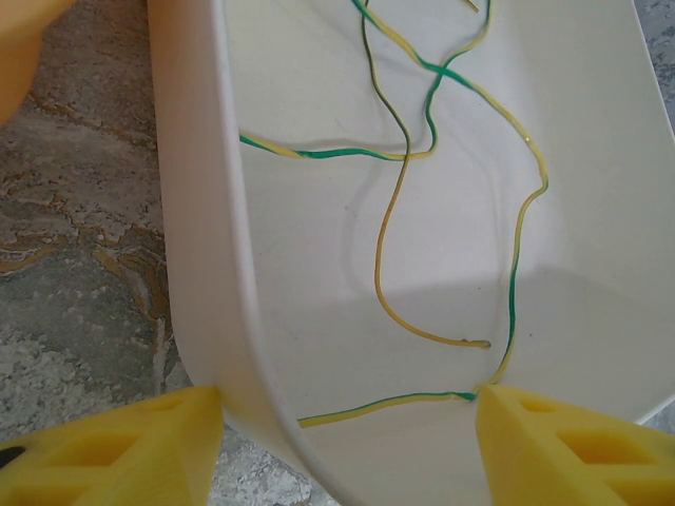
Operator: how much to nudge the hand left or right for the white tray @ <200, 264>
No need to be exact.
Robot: left by 0.03 m
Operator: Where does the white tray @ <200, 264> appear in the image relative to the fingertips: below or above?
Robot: above
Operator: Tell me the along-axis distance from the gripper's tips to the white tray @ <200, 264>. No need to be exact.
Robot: ~0.01 m
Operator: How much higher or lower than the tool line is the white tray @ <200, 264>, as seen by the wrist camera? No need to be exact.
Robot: up by 0.03 m
